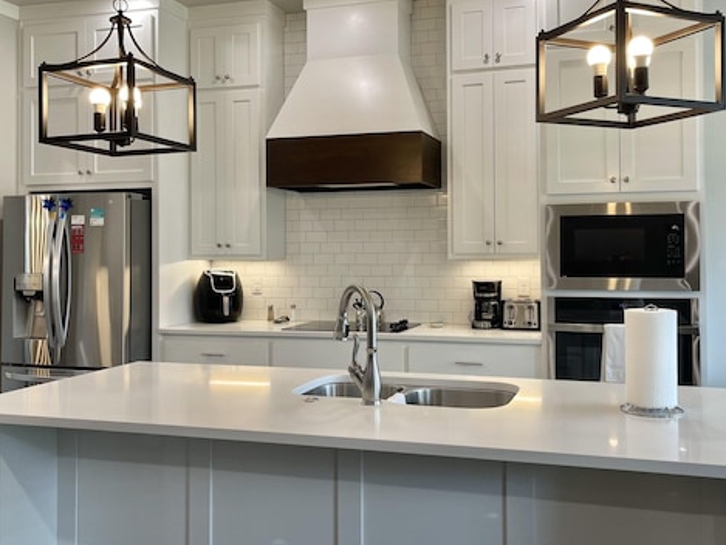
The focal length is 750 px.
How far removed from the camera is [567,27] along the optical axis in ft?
6.08

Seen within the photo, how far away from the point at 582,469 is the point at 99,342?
129 inches

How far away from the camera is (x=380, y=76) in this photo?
14.0ft

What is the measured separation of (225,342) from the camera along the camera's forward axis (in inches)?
175

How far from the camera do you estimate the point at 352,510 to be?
6.87ft

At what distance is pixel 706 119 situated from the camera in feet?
12.8

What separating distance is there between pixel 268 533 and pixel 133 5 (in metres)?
3.53

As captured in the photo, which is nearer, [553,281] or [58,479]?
[58,479]

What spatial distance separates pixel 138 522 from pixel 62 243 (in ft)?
8.31

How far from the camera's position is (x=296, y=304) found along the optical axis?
16.1 ft

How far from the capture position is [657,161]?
11.8ft

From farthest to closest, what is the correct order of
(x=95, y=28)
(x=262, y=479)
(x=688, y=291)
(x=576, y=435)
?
(x=95, y=28)
(x=688, y=291)
(x=262, y=479)
(x=576, y=435)

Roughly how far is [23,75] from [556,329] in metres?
3.67

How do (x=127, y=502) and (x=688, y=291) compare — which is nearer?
(x=127, y=502)

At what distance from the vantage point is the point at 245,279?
5044 millimetres

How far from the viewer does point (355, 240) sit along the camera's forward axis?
4.80 meters

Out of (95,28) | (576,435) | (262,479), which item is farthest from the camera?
(95,28)

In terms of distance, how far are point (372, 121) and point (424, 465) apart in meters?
2.54

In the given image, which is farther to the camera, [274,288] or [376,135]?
[274,288]

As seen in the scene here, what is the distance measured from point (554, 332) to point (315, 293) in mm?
1709

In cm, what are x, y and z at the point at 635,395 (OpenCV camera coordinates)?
(77, 35, 209)

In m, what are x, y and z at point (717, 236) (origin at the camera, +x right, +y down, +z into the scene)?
(1.94, -0.20, 3.99)

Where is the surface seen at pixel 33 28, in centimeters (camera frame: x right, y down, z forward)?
(-211, -156, 479)
